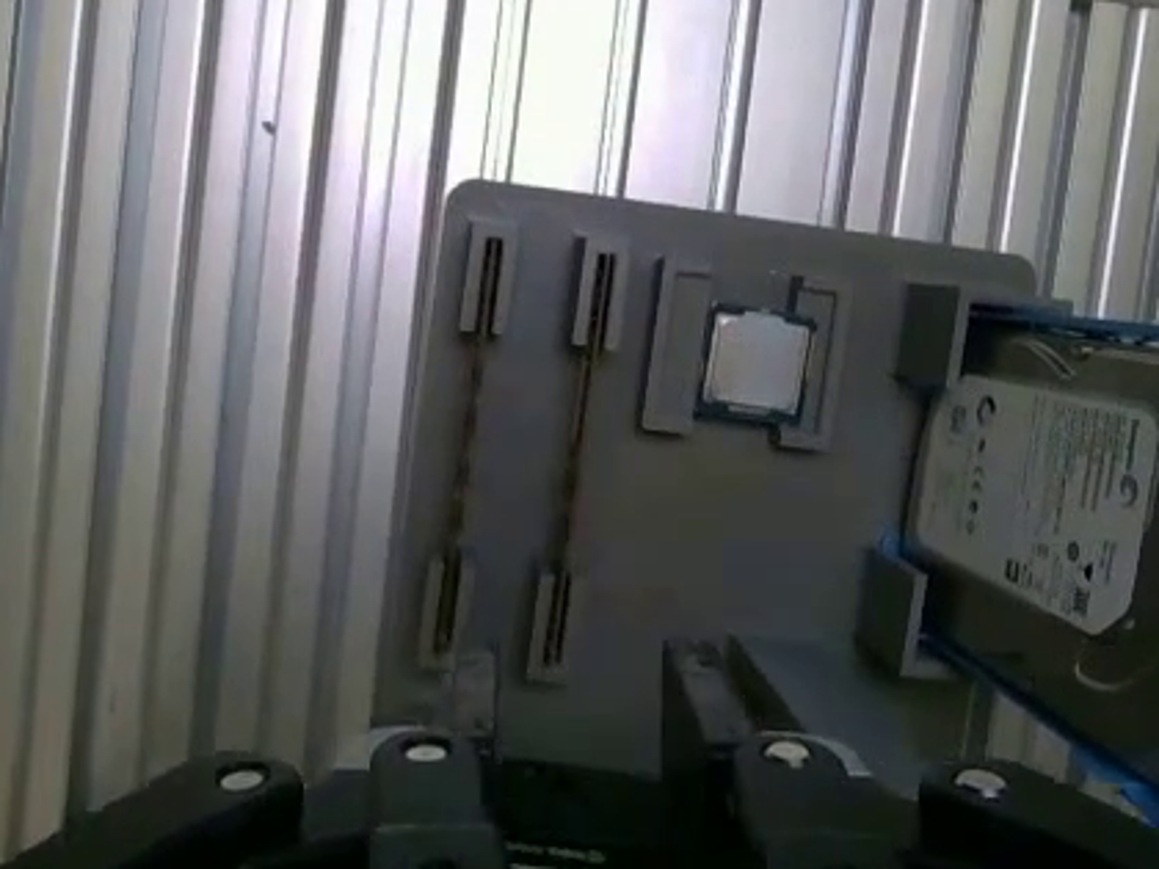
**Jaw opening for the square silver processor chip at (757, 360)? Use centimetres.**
About 3.3 cm

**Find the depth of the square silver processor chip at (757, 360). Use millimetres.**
About 360 mm

